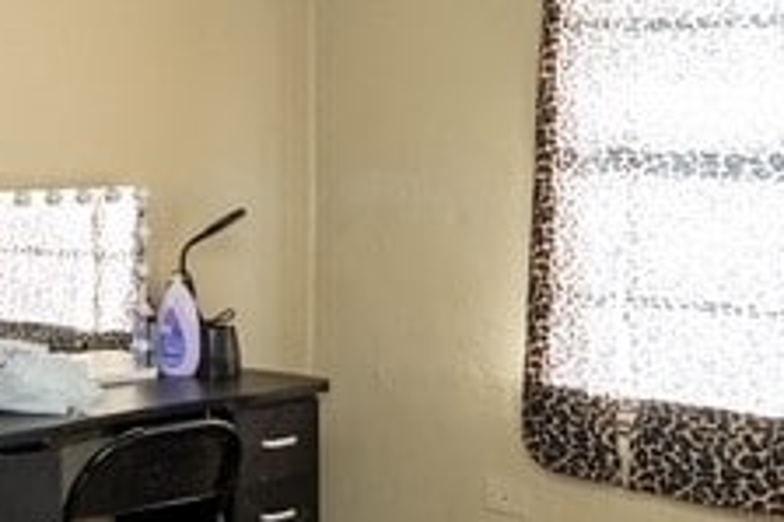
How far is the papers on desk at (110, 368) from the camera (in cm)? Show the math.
Opposite edges: (66, 356), (155, 375)
Actual span ~ 21.6 cm
Span in pixels = sqrt((155 - 66)**2 + (375 - 356)**2) = 91 px
Focal length ~ 1800 px
Distance from the camera = focal length * actual span / span in pixels = 1800 * 21.6 / 91 = 427.3 cm
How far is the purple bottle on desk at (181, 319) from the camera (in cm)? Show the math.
Opposite edges: (178, 272), (178, 379)
Actual span ~ 25.8 cm
Span in pixels = 379 - 272 = 107 px
Distance from the camera = focal length * actual span / span in pixels = 1800 * 25.8 / 107 = 434.0 cm
